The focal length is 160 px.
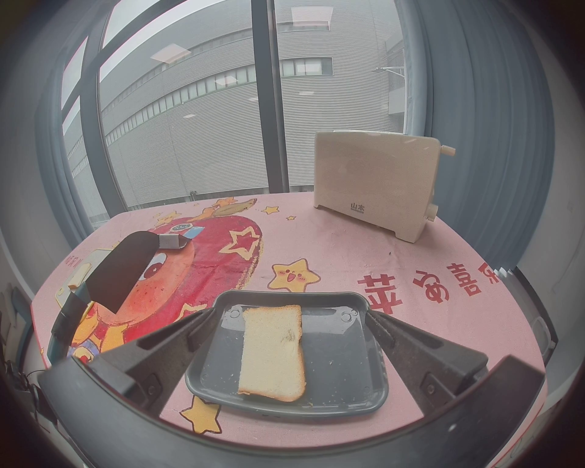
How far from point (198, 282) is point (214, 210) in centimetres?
25.2

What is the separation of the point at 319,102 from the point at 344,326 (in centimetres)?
78.3

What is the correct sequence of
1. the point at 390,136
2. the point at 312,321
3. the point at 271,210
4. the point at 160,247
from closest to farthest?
the point at 312,321, the point at 390,136, the point at 160,247, the point at 271,210

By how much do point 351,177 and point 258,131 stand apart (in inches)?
26.68

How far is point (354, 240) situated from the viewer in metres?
0.248

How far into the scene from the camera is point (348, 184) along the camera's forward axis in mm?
269

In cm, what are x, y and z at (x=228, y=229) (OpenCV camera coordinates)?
(-12.8, -1.0, 30.6)

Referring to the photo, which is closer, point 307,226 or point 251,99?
point 307,226

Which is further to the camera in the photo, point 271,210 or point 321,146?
point 271,210

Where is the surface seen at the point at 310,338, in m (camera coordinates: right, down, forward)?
(0.016, 0.095, 0.129)

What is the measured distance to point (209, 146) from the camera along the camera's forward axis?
2.479ft

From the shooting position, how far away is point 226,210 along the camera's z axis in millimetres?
390

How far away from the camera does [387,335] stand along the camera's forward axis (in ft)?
0.237

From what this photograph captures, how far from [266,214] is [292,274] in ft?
0.611

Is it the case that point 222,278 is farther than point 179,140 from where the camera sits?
No

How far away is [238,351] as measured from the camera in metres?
0.119

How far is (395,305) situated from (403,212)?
14.7cm

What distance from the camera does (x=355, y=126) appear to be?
23.54 inches

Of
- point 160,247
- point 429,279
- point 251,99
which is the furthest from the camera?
point 251,99

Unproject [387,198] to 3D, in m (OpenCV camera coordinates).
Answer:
(0.152, -0.058, 0.228)

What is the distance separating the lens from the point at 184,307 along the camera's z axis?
0.524ft

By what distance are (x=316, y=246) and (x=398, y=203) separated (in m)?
0.148

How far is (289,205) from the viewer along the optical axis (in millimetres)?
377
